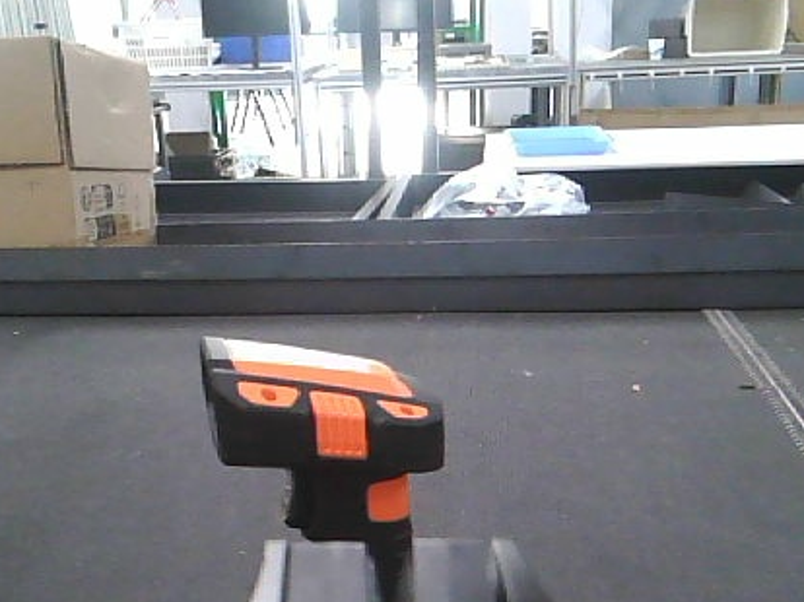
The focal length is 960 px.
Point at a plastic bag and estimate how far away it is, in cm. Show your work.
Pixel: (488, 189)
Opposite edges: (435, 192), (581, 189)
Size in the image = sqrt((581 - 435)^2 + (192 - 189)^2) = 146 px
Actual size: about 26.7 cm
Distance = focal length * actual size / size in the image = 960 * 26.7 / 146 = 175.6 cm
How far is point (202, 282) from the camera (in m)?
1.045
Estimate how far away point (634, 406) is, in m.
0.765
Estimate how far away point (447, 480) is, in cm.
66.3
